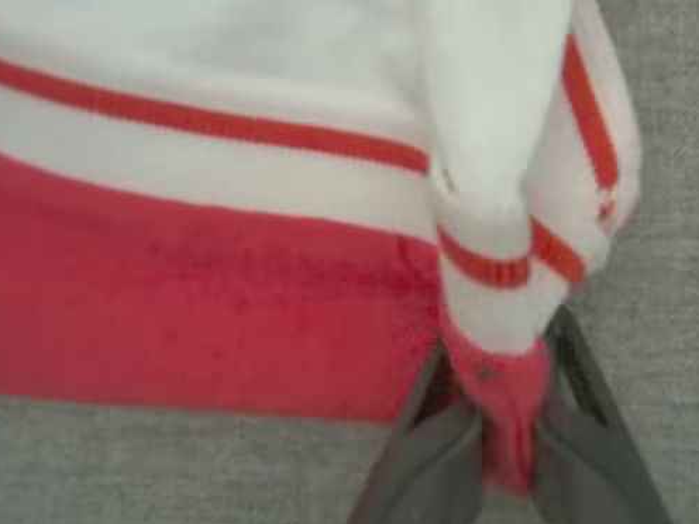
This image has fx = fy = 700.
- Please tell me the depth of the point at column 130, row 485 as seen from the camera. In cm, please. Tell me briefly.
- Estimated at 11.0 cm.
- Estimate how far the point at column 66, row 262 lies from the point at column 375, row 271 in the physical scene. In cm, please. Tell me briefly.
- Roughly 4.8 cm in a straight line.
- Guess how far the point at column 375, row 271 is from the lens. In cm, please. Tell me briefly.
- About 10.2 cm.
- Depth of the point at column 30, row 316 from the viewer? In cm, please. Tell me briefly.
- 11.6 cm or so.
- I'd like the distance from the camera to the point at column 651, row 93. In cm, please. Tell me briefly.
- 10.0 cm or so.
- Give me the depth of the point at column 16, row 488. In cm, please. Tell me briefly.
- 11.4 cm or so.
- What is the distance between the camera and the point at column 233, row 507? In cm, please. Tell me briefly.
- About 10.6 cm.
